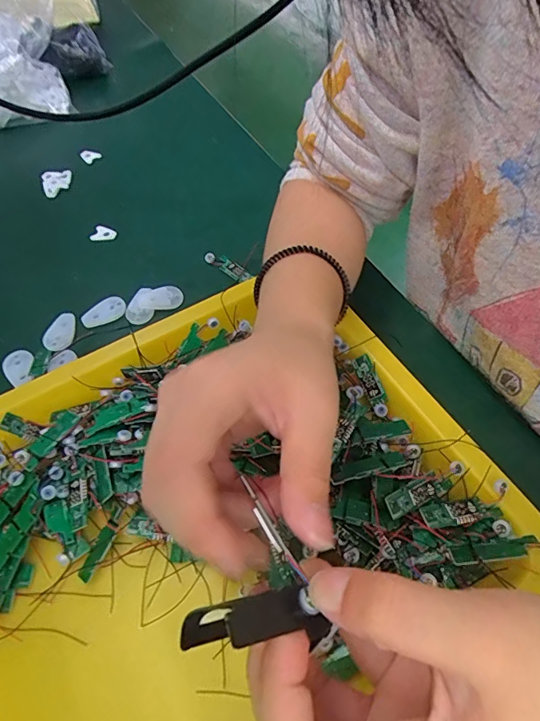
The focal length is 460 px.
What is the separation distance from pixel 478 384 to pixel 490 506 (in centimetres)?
9.8

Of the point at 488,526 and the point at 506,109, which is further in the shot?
the point at 488,526

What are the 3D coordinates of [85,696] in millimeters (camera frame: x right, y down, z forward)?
(-93, 170, 233)

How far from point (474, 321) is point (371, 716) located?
0.214 metres

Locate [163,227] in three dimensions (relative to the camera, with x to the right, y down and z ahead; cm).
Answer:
(-10.4, -13.0, 45.0)

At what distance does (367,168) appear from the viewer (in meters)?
0.292

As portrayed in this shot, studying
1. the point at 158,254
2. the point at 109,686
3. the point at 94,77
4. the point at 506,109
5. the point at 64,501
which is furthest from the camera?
the point at 94,77

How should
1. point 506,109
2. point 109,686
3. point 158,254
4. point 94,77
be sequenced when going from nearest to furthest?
point 506,109
point 109,686
point 158,254
point 94,77

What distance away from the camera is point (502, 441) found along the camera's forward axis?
29.5 cm

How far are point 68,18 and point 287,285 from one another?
1.936 feet

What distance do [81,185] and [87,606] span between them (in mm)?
411

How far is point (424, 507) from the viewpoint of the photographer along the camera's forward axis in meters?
0.242

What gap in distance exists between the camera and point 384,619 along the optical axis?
0.123 metres

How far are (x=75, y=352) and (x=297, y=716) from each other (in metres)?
0.298

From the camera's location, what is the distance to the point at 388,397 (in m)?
0.292

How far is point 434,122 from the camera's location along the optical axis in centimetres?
24.7

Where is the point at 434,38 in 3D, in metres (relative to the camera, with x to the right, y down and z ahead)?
(0.078, -0.153, 0.219)

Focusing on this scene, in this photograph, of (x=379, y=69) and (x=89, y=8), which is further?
(x=89, y=8)

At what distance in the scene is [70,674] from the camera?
0.238m

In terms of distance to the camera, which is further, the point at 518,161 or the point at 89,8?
the point at 89,8

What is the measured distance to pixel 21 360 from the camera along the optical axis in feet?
1.158

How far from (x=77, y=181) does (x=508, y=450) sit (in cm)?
47.7

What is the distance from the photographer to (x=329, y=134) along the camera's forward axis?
0.958ft
